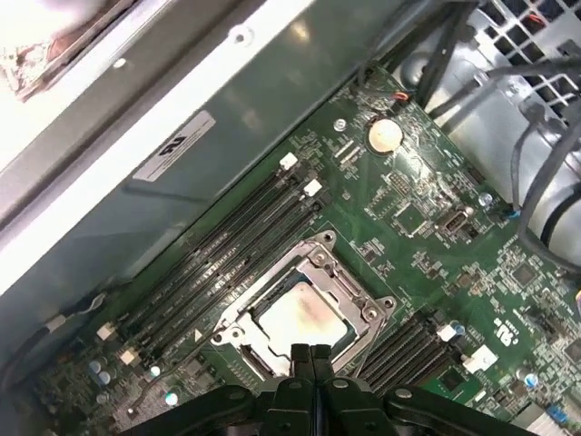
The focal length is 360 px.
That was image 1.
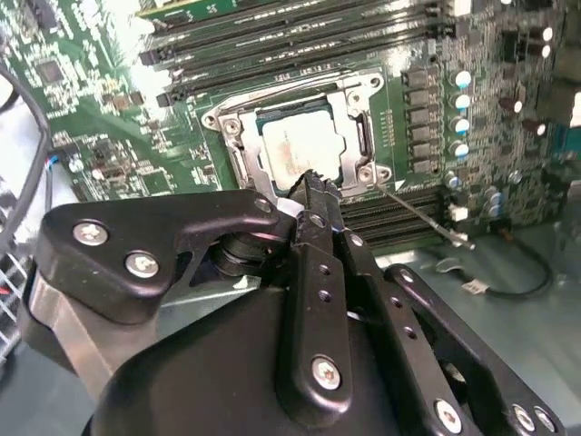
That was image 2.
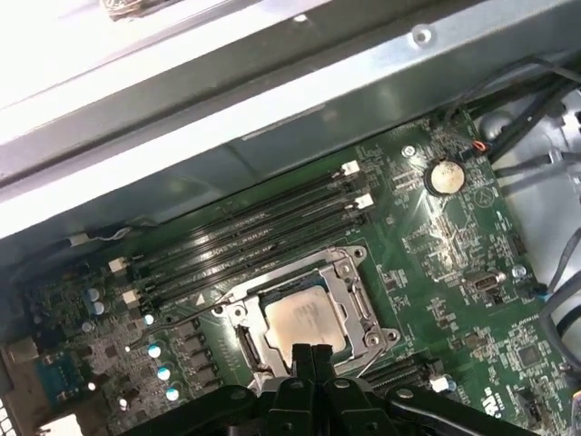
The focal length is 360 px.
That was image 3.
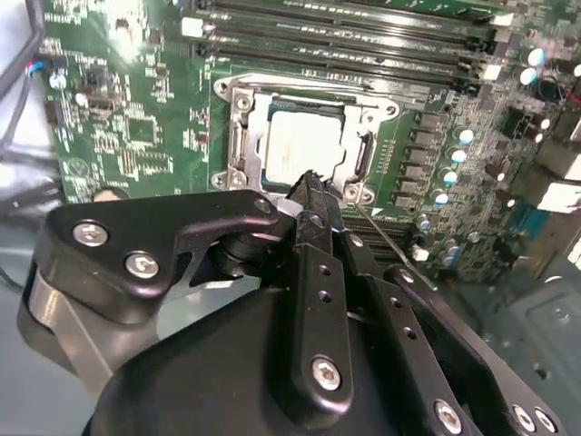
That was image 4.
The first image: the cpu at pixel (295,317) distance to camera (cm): 21.7
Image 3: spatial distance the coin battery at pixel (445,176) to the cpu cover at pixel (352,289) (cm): 8.8
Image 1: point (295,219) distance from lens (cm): 22.1
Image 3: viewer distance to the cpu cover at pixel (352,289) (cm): 21.8
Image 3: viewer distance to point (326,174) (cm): 22.0
